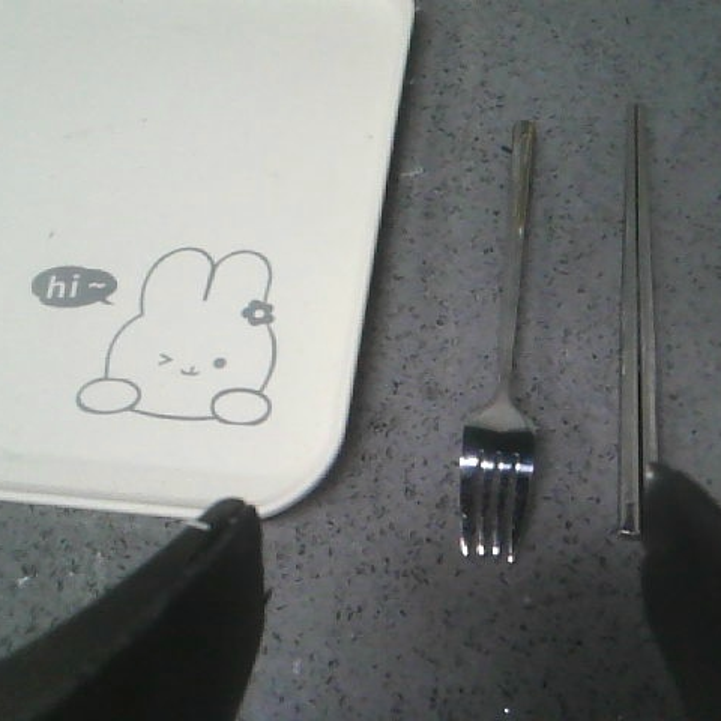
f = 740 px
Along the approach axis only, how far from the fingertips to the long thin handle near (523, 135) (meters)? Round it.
0.23 m
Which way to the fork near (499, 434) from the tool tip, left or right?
Right
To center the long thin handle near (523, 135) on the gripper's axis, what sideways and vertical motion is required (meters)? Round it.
0.03 m right, 0.04 m up
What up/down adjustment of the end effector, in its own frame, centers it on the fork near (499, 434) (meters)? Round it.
0.05 m down
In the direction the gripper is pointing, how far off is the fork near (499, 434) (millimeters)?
127 mm
